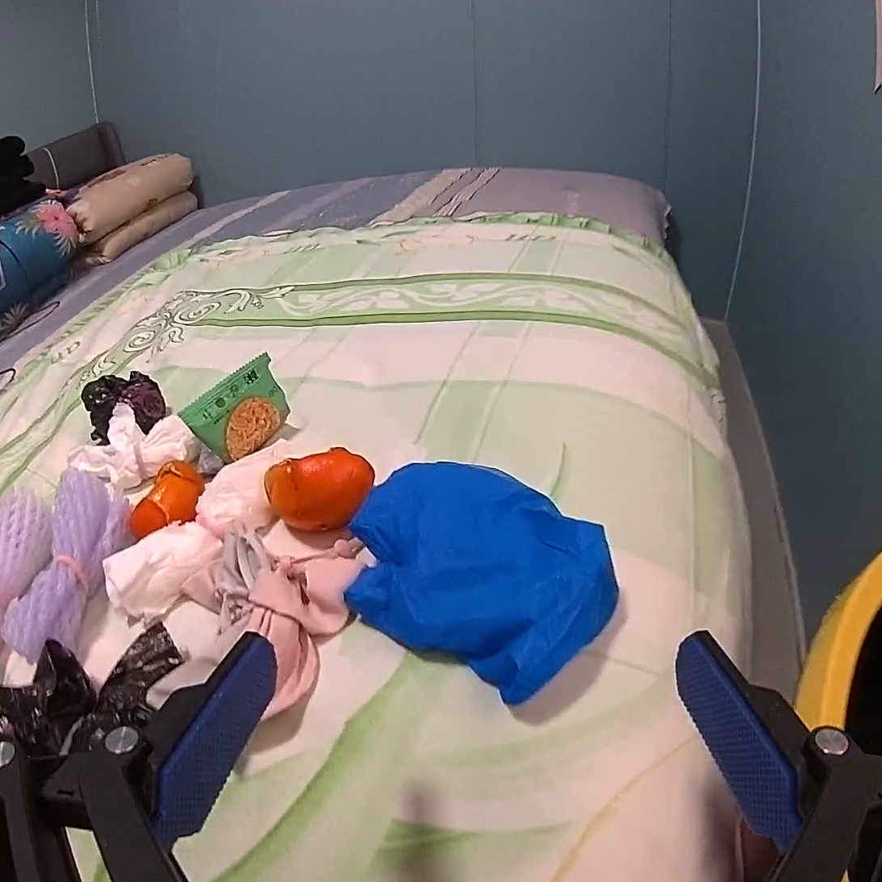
Query: For grasp planning: is the width of the blue plastic bag located at [480, 572] more than 0.036m? Yes or no?
Result: yes
Query: Which way, left or right, should the green snack bag located at [243, 411] be dragged across the image to reach the blue plastic bag located at [480, 572]?
Result: right
Query: Compared to the green-patterned cover located at [413, 845], is the green snack bag located at [243, 411] down or up on screen?
Result: up
Query: Which vertical direction in the frame gets the blue plastic bag located at [480, 572] over to the green-patterned cover located at [413, 845]?
Result: down
